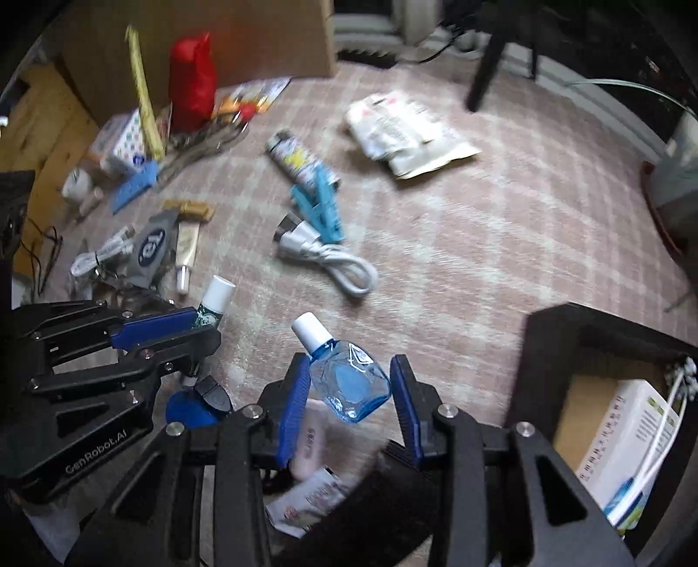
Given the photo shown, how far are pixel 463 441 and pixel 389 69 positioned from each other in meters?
0.33

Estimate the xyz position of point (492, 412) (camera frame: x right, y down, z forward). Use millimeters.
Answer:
(95, 80, 144)

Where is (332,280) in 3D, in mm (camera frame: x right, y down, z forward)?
(-10, -6, 177)

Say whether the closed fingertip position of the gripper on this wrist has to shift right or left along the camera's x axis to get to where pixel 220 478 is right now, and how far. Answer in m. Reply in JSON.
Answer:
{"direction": "left", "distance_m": 0.032}

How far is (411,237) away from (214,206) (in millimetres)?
165

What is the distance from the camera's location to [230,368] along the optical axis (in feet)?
0.56

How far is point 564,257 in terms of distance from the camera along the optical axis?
158 millimetres

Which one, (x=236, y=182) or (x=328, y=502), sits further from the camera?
(x=236, y=182)

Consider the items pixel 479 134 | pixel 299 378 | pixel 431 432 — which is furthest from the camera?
pixel 479 134

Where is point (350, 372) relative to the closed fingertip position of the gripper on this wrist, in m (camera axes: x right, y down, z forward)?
(0.000, 0.003, -0.003)

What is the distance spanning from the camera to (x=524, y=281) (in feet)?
0.52

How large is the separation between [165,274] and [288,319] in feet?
0.42

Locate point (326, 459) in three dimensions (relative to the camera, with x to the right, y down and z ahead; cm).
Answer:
(-1.3, 11.0, 15.0)

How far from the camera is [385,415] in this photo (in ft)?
0.50

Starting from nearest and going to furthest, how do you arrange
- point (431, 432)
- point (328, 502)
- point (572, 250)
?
1. point (431, 432)
2. point (328, 502)
3. point (572, 250)

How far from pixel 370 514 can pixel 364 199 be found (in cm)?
21.4

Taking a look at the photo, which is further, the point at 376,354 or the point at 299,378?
the point at 376,354

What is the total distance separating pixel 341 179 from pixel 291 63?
0.615 ft

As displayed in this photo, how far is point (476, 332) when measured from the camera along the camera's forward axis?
157mm

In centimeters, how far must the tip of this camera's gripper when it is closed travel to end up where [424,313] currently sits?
6.3

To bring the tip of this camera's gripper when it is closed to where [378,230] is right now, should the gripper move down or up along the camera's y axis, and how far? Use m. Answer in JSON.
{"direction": "up", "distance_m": 0.077}

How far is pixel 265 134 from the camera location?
217 mm

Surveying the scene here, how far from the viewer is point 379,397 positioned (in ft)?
0.39

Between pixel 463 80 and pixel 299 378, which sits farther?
pixel 463 80

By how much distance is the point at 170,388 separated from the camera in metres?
0.18

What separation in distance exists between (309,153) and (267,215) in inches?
2.40

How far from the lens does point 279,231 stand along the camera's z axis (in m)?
0.18
